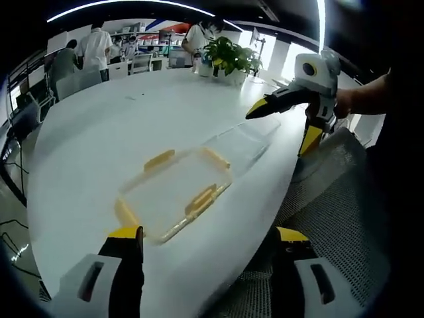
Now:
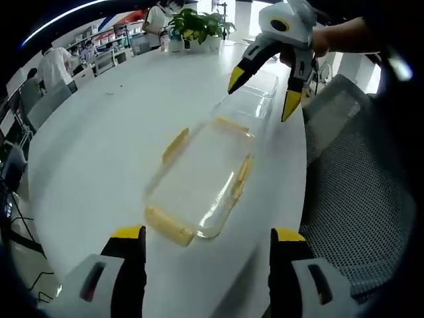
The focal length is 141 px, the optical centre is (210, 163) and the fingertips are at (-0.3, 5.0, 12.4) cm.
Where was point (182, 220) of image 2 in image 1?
[141, 220]
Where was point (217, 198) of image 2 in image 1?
[173, 213]
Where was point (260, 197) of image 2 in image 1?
[215, 224]
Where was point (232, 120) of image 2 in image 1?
[218, 155]
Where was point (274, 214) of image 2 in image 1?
[222, 244]
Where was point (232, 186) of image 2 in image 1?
[186, 207]
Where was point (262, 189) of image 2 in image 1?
[220, 218]
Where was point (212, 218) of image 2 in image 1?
[164, 228]
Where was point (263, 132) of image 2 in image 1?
[244, 171]
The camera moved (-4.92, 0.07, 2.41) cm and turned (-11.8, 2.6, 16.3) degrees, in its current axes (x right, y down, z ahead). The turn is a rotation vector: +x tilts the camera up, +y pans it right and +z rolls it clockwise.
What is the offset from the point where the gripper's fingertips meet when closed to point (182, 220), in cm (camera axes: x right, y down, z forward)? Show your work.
Match in image 1: (141, 220)
Lens distortion: too large to triangulate
Depth by eye ~ 15.5 cm
Right of the camera ~ -3.3 cm
Down from the camera ~ 6.7 cm
Offset = (right, down, depth) - fingertips = (-3.3, 6.7, 15.5) - (-0.3, 5.0, 12.4) = (-3.0, 1.7, 3.1) cm
Between the fingers? no
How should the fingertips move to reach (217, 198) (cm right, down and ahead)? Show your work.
Match in image 1: (173, 213)
Lens distortion: small
With the camera's turn undone = (173, 213) rotated by (11.8, -2.6, -16.3) degrees = (179, 192)
Parallax in x = 179 - 217 = -38 px
Pixels from centre = 179 - 210 = -31 px
Depth = (focal length * move right - pixels from centre * move ahead) / parallax = (141 * (-4.92) - (-31) * 2.41) / (-38) = (-693.72 - (-74.71)) / (-38) = -619.01 / (-38) = 16.3 cm
Right of the camera = (x - centre x) * depth / focal length = (217 - 210) * 16.3 / 141 = 0.8 cm
Down from the camera = (y - centre y) * depth / focal length = (198 - 163) * 16.3 / 141 = 4.0 cm
Offset = (right, down, depth) - fingertips = (0.8, 4.0, 16.3) - (-0.3, 5.0, 12.4) = (1.1, -1.0, 3.9) cm
Between the fingers? no
